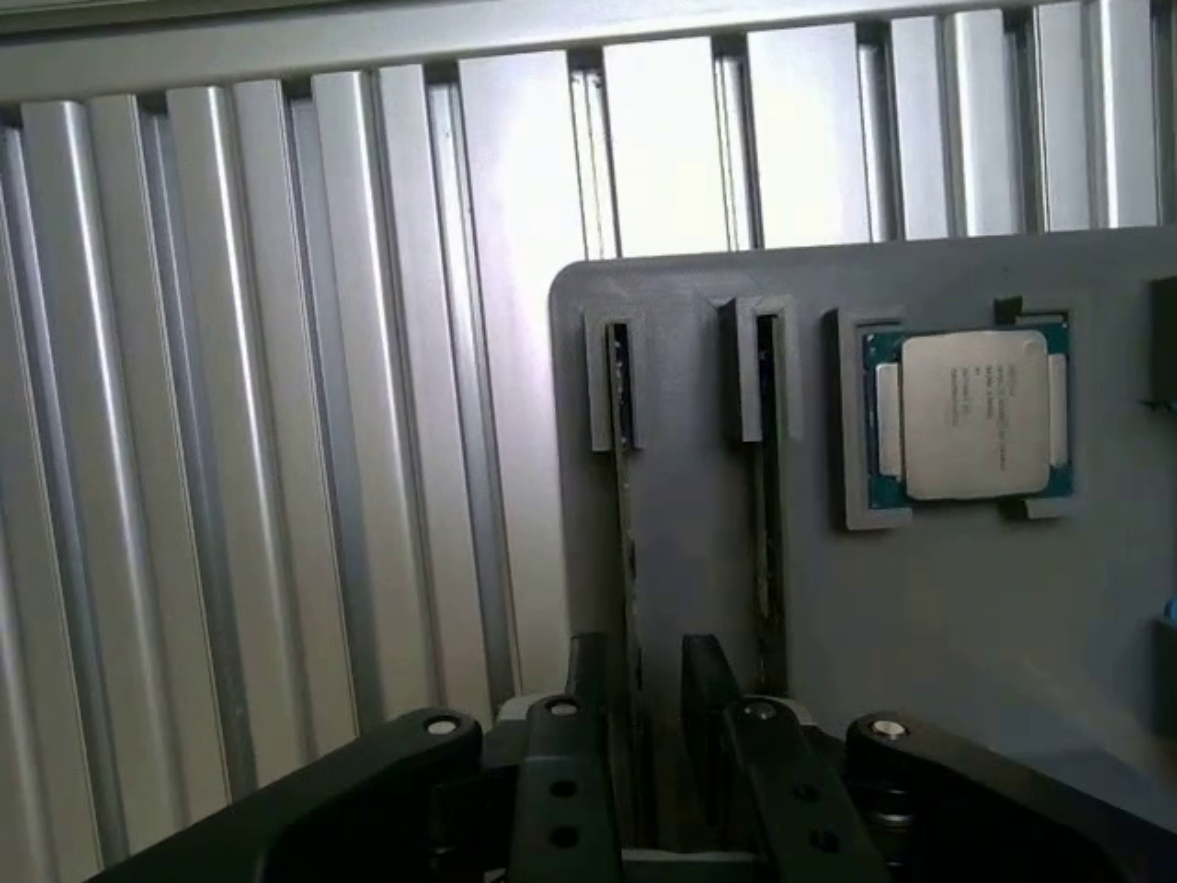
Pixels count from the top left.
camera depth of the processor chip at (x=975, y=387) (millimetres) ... 181
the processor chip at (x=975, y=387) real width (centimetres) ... 4
